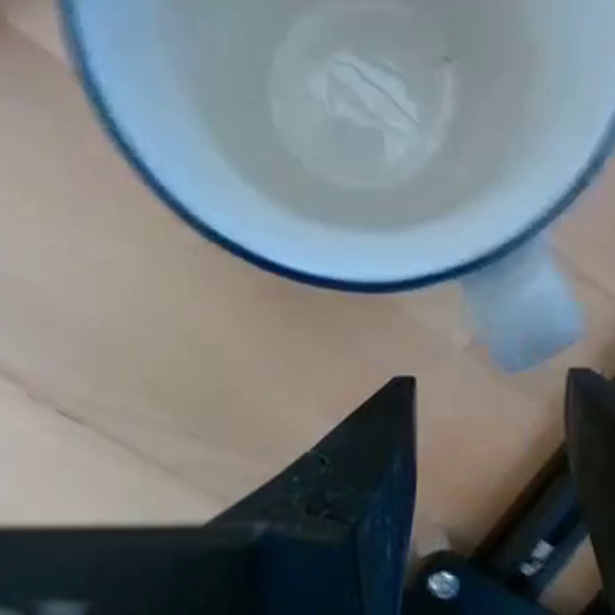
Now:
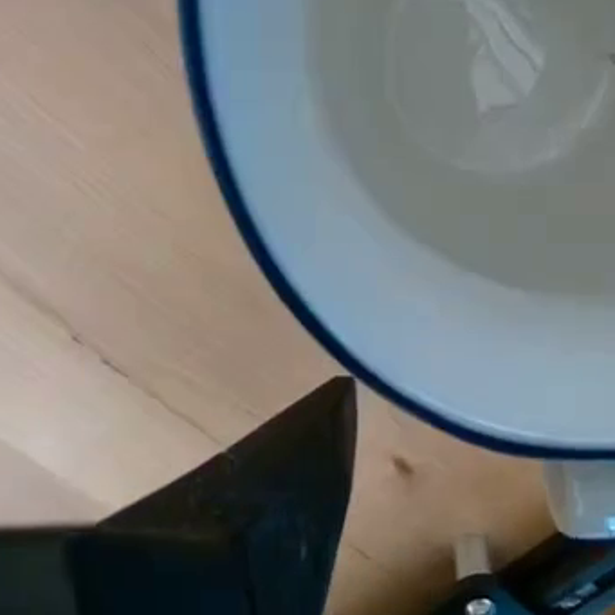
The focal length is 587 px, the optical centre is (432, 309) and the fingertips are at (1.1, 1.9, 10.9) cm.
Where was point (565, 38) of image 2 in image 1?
[413, 62]
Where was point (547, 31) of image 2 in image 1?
[401, 64]
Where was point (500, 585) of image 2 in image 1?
[463, 561]
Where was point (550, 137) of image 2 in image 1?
[428, 136]
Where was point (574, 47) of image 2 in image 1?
[420, 65]
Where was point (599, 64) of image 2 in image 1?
[440, 68]
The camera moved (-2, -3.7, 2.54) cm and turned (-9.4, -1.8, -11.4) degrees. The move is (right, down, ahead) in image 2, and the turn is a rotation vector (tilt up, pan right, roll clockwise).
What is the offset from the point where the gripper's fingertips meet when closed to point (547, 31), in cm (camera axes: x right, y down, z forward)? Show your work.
Same point in image 1: (401, 64)
Lens distortion: small
With the camera's turn undone = (401, 64) rotated by (9.4, 1.8, 11.4) degrees = (481, -58)
Parallax in y = -58 − 31 = -89 px
Pixels from centre = -58 − 309 = -367 px
Depth = (focal length × move down − pixels from centre × move ahead) ÷ parallax = (587 × (-3.7) − (-367) × 2.54) ÷ (-89) = (-2171.9 − (-932.18)) ÷ (-89) = -1239.72 ÷ (-89) = 13.9 cm
Right of the camera = (x − centre x) × depth ÷ focal length = (547 − 432) × 13.9 ÷ 587 = 2.7 cm
Down from the camera = (y − centre y) × depth ÷ focal length = (31 − 309) × 13.9 ÷ 587 = -6.6 cm
From the fingertips = (right, down, depth) − fingertips = (2.7, -6.6, 13.9) − (1.1, 1.9, 10.9) = (1.6, -8.5, 3.0) cm
If I closed now, would that point be between the fingertips? no
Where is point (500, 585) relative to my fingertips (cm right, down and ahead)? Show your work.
Same point in image 1: (463, 561)
Lens distortion: small
With the camera's turn undone = (463, 561) rotated by (9.4, 1.8, 11.4) degrees = (441, 457)
Parallax in y = 457 − 585 = -128 px
Pixels from centre = 457 − 309 = 148 px
Depth = (focal length × move down − pixels from centre × move ahead) ÷ parallax = (587 × (-3.7) − 148 × 2.54) ÷ (-128) = (-2171.9 − 375.92) ÷ (-128) = -2547.82 ÷ (-128) = 19.9 cm
Right of the camera = (x − centre x) × depth ÷ focal length = (500 − 432) × 19.9 ÷ 587 = 2.3 cm
Down from the camera = (y − centre y) × depth ÷ focal length = (585 − 309) × 19.9 ÷ 587 = 9.4 cm
From the fingertips = (right, down, depth) − fingertips = (2.3, 9.4, 19.9) − (1.1, 1.9, 10.9) = (1.2, 7.5, 9.0) cm
If I closed now, would that point be between the fingertips? no
